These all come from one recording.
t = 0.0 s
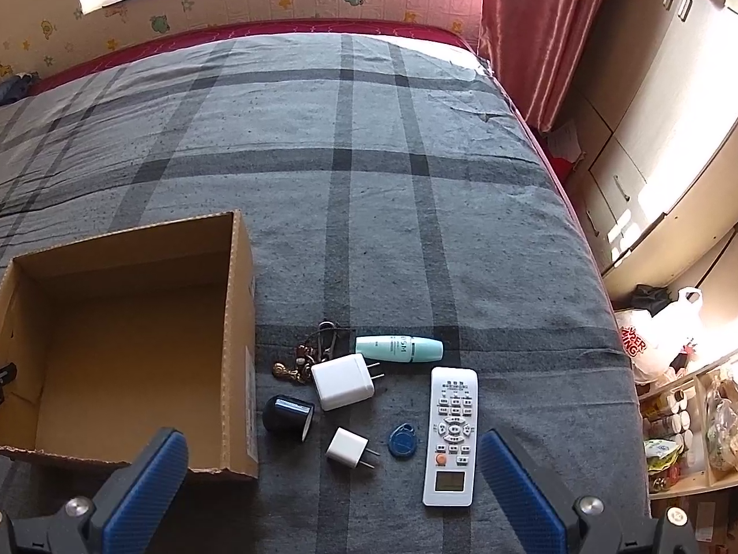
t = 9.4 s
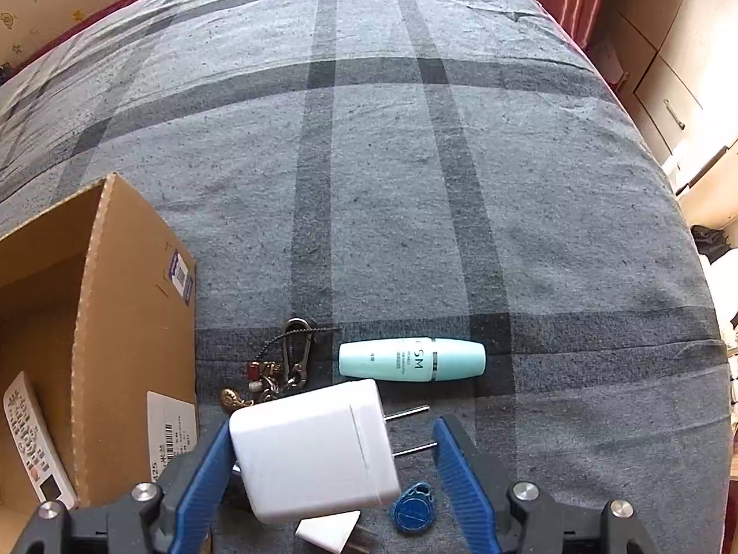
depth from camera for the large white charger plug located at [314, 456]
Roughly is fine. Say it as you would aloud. One hundred three millimetres
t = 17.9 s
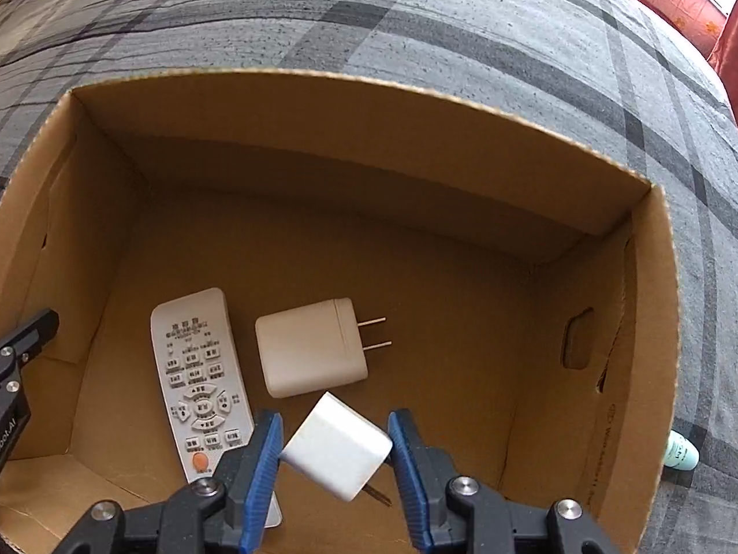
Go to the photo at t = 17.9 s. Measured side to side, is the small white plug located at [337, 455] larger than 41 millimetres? Nope
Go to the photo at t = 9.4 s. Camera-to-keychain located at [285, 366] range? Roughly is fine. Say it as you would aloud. Two hundred twenty-nine millimetres
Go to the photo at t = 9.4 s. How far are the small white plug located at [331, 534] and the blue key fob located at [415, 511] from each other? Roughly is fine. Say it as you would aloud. Fifty-two millimetres
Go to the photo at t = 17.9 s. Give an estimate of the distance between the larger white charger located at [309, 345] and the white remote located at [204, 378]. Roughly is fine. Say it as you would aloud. Fifty-nine millimetres
